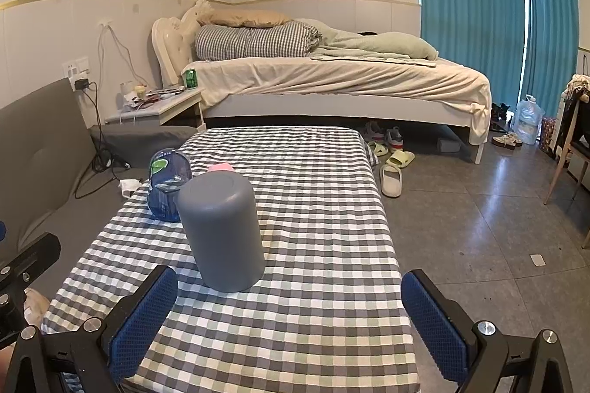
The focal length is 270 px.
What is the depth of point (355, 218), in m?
0.337
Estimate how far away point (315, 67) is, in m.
1.425
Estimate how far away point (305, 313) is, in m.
0.224
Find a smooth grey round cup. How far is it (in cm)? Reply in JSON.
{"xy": [217, 207], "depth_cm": 20.4}
